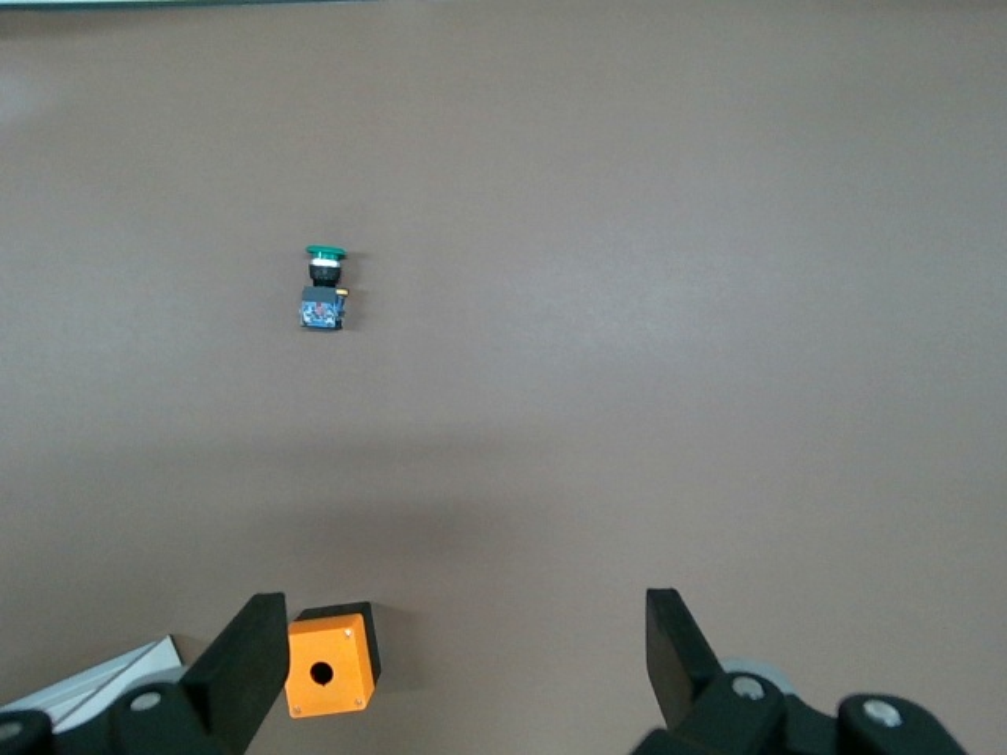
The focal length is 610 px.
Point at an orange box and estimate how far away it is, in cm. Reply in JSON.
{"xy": [334, 675], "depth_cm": 55.9}
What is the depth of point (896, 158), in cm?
58.4
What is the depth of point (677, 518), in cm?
60.6
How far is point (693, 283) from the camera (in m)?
0.596
